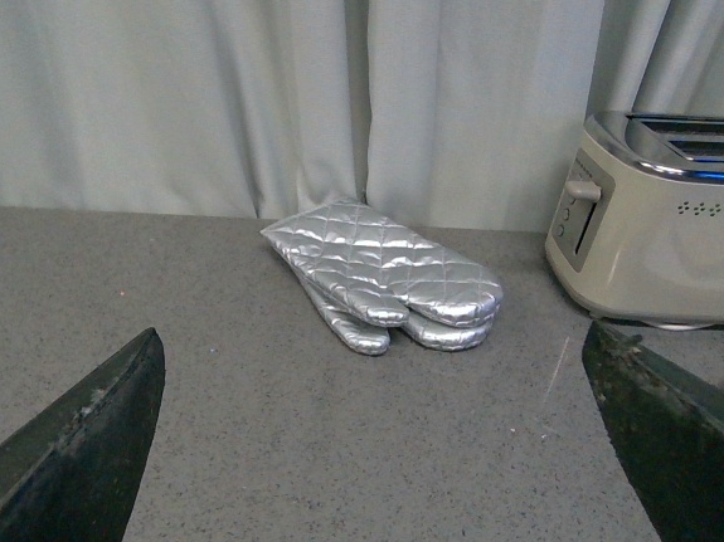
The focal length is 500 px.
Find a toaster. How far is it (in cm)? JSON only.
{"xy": [636, 233], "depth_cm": 46.7}
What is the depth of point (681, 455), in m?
0.07
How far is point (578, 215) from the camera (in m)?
0.53
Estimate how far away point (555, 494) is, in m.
0.37
